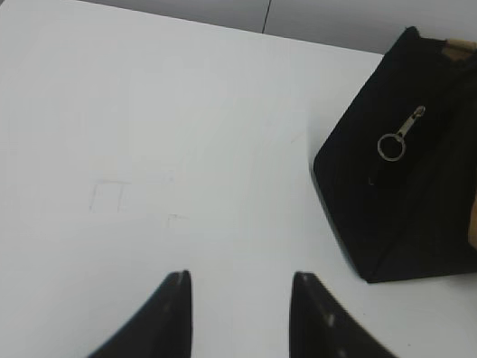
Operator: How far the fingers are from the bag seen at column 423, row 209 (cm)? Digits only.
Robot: 29.6
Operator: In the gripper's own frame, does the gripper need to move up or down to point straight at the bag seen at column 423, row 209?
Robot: down
